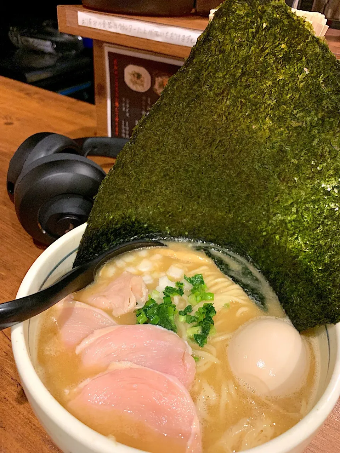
1. At what distance from the camera does the pink chicken slice at [140, 349] appear?
29.3 cm
2. the camera and pixel [166, 212] less than 50 cm apart?
yes
3. Could you estimate how far the boiled egg is from the camera?
29.3 cm
4. Tell me which of pixel [35, 304] and pixel [175, 131] sits nearer to the lens.
pixel [35, 304]
5. What's the distance between the boiled egg at [269, 356] and the pink chicken slice at [140, 349]?
7.2 cm
